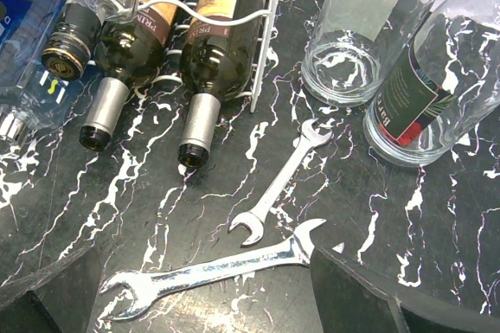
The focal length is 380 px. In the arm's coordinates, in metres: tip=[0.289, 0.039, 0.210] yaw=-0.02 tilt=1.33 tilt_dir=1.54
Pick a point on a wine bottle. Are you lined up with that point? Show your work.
Wine bottle: at (131, 45)
Spot straight below the gripper: (193, 325)
Error right in the image: about -0.064 m
Error up in the image: about 0.250 m
Image right, in the arm's axes = (cos(yaw), sin(yaw)) = (cos(-0.02), sin(-0.02)) = (1.000, -0.020)
Image up, in the arm's axes = (-sin(yaw), cos(yaw)) = (0.020, 1.000)
Move = error right * image right + error up * image up = -0.064 * (1.000, -0.020) + 0.250 * (0.020, 1.000) = (-0.059, 0.251) m
New position = tip + move = (0.289, 0.039) + (-0.059, 0.251) = (0.230, 0.290) m
Distance to move = sqrt((-0.059)^2 + 0.251^2) = 0.258 m
Lined up (within 0.02 m)? 0.258 >= 0.02, so no
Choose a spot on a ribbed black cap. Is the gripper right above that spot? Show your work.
Ribbed black cap: at (192, 153)
Spot straight below the gripper: (193, 325)
Error right in the image: about -0.004 m
Error up in the image: about 0.141 m
Image right, in the arm's axes = (cos(yaw), sin(yaw)) = (cos(-0.02), sin(-0.02)) = (1.000, -0.020)
Image up, in the arm's axes = (-sin(yaw), cos(yaw)) = (0.020, 1.000)
Move = error right * image right + error up * image up = -0.004 * (1.000, -0.020) + 0.141 * (0.020, 1.000) = (-0.001, 0.141) m
New position = tip + move = (0.289, 0.039) + (-0.001, 0.141) = (0.288, 0.180) m
Distance to move = sqrt((-0.001)^2 + 0.141^2) = 0.141 m
Lined up (within 0.02 m)? 0.141 >= 0.02, so no
